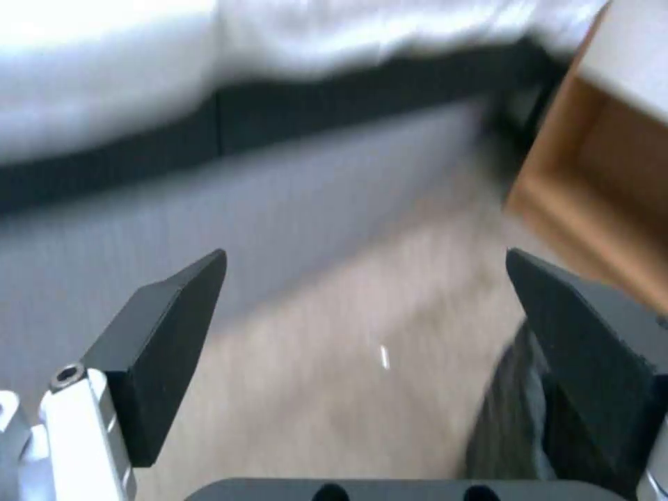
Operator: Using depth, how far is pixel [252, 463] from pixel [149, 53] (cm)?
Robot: The vector from pixel [252, 463] to pixel [149, 53] has a length of 34.0 cm.
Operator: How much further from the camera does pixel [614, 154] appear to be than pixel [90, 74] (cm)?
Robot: The depth of pixel [614, 154] exceeds that of pixel [90, 74] by 59.3 cm.
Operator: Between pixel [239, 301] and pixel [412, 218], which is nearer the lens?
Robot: Between pixel [239, 301] and pixel [412, 218], the nearer to the camera turns out to be pixel [239, 301].
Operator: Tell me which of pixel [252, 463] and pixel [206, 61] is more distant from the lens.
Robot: Ranking pixel [252, 463] and pixel [206, 61] by depth, the farther comes out as pixel [252, 463].
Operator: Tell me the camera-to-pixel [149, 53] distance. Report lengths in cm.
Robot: The camera is separated from pixel [149, 53] by 25.7 cm.
